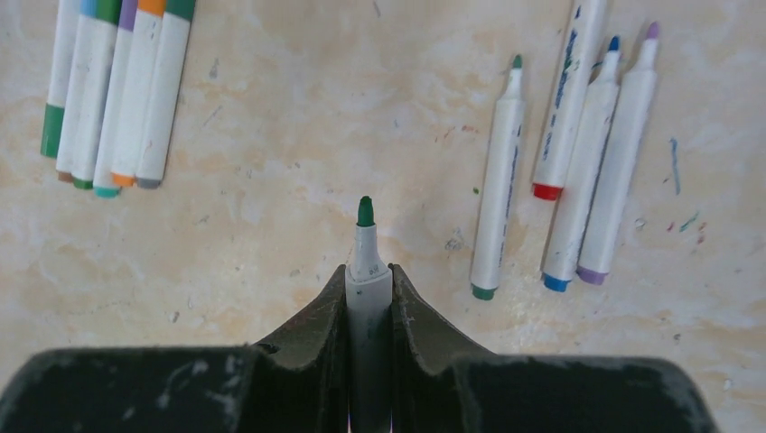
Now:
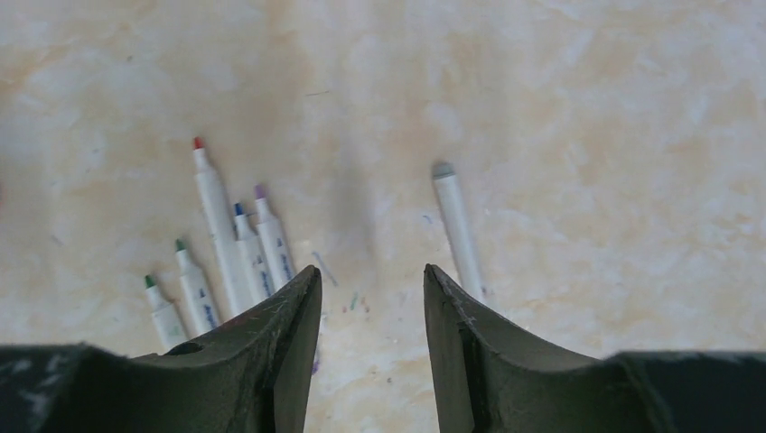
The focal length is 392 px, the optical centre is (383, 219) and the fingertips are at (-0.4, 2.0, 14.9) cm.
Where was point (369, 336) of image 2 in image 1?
[684, 273]
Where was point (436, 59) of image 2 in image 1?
out of view
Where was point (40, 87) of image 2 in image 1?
out of view
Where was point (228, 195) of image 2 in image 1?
[608, 23]
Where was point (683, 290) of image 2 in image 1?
out of view
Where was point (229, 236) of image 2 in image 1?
[587, 74]
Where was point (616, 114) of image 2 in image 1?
out of view
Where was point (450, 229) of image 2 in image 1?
out of view
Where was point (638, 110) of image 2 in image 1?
out of view
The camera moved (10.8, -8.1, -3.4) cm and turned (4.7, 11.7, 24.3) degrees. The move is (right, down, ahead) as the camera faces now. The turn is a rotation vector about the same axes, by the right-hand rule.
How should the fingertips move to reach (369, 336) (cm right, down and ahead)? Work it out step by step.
In image 1: (684, 273)
Lens distortion: small
With the camera's turn undone = (684, 273) rotated by (-4.7, -11.7, -24.3) degrees = (577, 198)
Parallax in x = 577 − 369 = 208 px
Pixels from centre = 577 − 383 = 194 px
Depth = (focal length × move right − pixels from centre × move ahead) / parallax = (392 × 10.8 − 194 × (-3.4)) / 208 = (4233.6 − (-659.6)) / 208 = 4893.2 / 208 = 23.5 cm
Right of the camera = (x − centre x) × depth / focal length = (369 − 383) × 23.5 / 392 = -0.8 cm
Down from the camera = (y − centre y) × depth / focal length = (336 − 219) × 23.5 / 392 = 7.0 cm
From the fingertips = (right, down, depth) − fingertips = (-0.8, 7.0, 23.5) − (-0.4, 2.0, 14.9) = (-0.4, 5.0, 8.6) cm
Between the fingers? no
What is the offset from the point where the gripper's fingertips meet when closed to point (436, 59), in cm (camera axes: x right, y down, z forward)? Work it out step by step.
In image 1: out of view, so can't triangulate
Depth by eye ≈ 22.0 cm
Right of the camera = (x − centre x) × depth / focal length = (436 − 383) × 22.0 / 392 = 3.0 cm
Down from the camera = (y − centre y) × depth / focal length = (59 − 219) × 22.0 / 392 = -9.0 cm
From the fingertips = (right, down, depth) − fingertips = (3.0, -9.0, 22.0) − (-0.4, 2.0, 14.9) = (3.4, -11.0, 7.1) cm
Between the fingers? no
